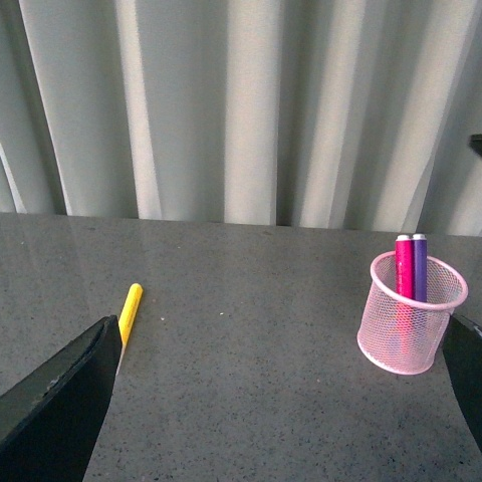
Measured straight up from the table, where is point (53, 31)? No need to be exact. Measured up from the table, point (53, 31) is at 28 cm.
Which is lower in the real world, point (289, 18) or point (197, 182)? The one that's lower is point (197, 182).
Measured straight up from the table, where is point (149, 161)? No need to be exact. Relative to the table, the height of point (149, 161) is 11 cm.
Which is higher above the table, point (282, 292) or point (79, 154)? The one that's higher is point (79, 154).
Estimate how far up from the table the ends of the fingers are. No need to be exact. To bring its tips level with the table, the hand must descend 24 cm.
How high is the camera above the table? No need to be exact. The camera is 31 cm above the table.
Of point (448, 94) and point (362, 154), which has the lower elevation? The one that's lower is point (362, 154).
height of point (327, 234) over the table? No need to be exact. Relative to the table, the height of point (327, 234) is 0 cm.
